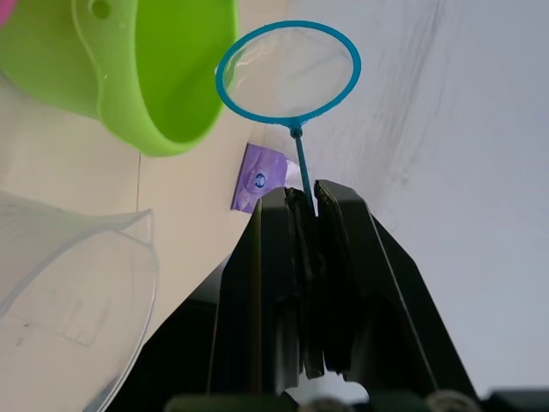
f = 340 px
Input: Camera-to-spot at pixel 383,386 range (centimeters)? Number only.
Output: 6.4
Input: camera to the spot at pixel 292,193 distance pls
Give it in centimeters. Number only.
Output: 8.7
Input: Is the spot at pixel 351,130 nearer the camera than the spot at pixel 15,143, or is it the reverse?
Output: spot at pixel 15,143
Input: Say how much deeper the spot at pixel 464,34 sits than the spot at pixel 340,202. Give it in centimeters. Number only.
Output: 50.1
Input: I'd like the distance from the camera to the spot at pixel 490,394. Give it in centimeters. Number only.
Output: 5.4
